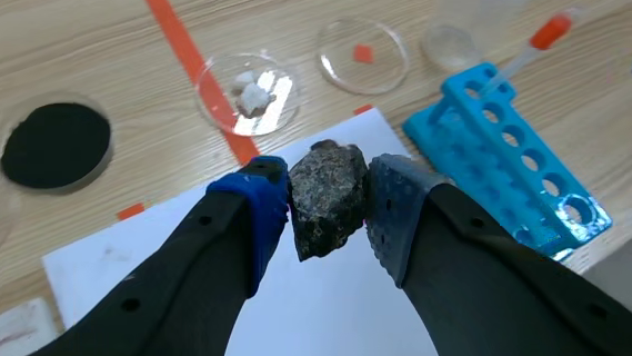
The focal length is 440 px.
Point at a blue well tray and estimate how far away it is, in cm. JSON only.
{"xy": [507, 188], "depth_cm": 32.8}
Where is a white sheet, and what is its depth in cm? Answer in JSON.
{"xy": [329, 353], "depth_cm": 30.0}
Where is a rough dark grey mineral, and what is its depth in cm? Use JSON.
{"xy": [317, 228], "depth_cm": 13.7}
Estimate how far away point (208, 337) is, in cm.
9.7
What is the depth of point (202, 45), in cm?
40.8
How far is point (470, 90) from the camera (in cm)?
34.1
